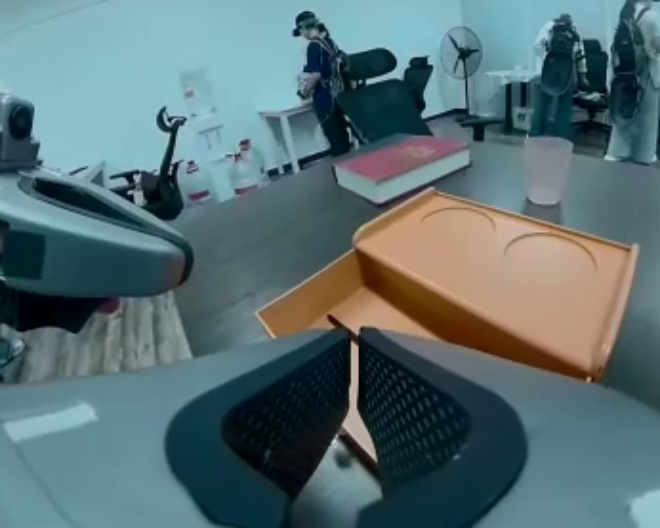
(1) Need to know the nearer one: pixel (124,342) or pixel (296,164).
Solution: Pixel (124,342).
(2) Would you say pixel (536,31) lies more than 1 m from where the camera is?
Solution: Yep.
(3) how far away is pixel (174,98) from the camera in this shot
Solution: Around 2.24 m.
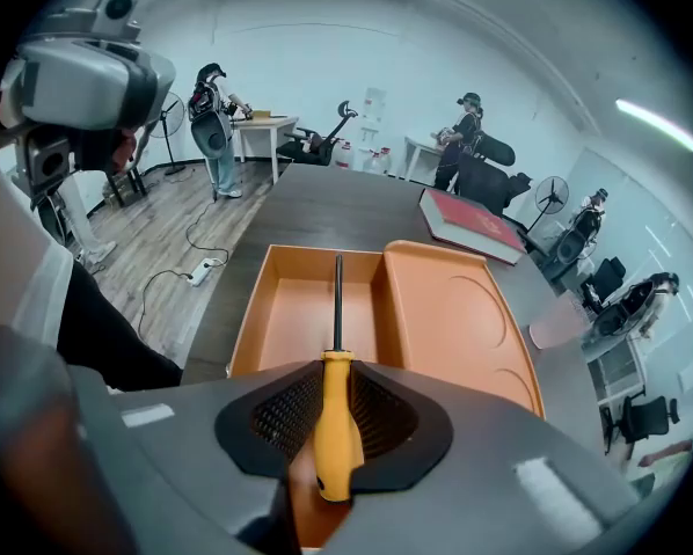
(4) Need to know the nearer one: pixel (456,369) or pixel (450,228).
Solution: Pixel (456,369).
(5) Would you say pixel (206,338) lies more than 0.3 m from where the camera is?
Solution: Nope.
(6) how far away is pixel (230,217) from the camera in this shot
Solution: Around 1.45 m.
